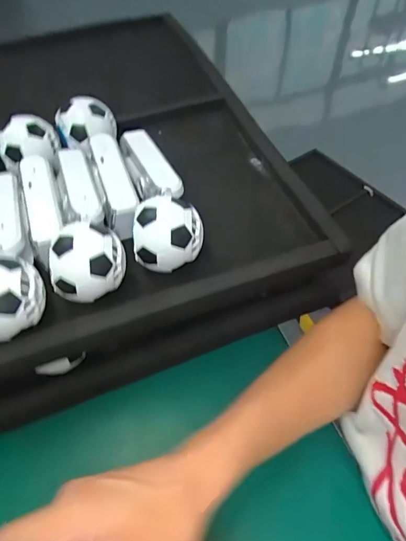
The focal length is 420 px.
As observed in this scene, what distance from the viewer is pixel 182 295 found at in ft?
1.13

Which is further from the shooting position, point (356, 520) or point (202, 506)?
point (356, 520)

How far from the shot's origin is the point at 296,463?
1.233ft

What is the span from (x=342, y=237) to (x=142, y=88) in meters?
0.33

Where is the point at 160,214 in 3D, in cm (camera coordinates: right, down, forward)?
(-3.4, -4.5, 33.5)

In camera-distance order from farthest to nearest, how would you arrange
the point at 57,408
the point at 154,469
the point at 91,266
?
1. the point at 57,408
2. the point at 91,266
3. the point at 154,469

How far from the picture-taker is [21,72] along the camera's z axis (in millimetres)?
616

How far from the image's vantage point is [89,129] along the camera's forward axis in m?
0.43

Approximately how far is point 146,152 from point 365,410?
0.31 metres

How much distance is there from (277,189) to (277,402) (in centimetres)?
22.8

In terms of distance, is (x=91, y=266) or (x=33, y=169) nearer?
(x=91, y=266)

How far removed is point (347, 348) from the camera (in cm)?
34.3

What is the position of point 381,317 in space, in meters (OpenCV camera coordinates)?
(0.143, 0.038, 0.337)

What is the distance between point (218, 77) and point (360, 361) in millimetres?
397

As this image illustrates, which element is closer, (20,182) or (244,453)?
(244,453)

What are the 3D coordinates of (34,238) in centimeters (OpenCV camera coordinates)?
(-14.2, -2.7, 35.3)

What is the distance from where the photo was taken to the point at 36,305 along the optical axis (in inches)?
12.56

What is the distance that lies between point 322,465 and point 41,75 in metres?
0.61

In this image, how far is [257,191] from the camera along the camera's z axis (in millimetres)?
464

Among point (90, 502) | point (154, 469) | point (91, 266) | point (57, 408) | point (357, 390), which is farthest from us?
point (57, 408)

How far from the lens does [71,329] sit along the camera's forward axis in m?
0.33

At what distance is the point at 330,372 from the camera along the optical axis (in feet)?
1.12

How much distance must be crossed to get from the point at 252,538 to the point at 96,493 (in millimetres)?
179
